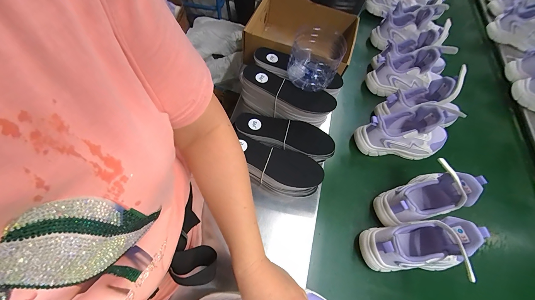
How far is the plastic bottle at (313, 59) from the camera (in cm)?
48.2
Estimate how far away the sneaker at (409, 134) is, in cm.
52.9
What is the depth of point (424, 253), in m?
0.372
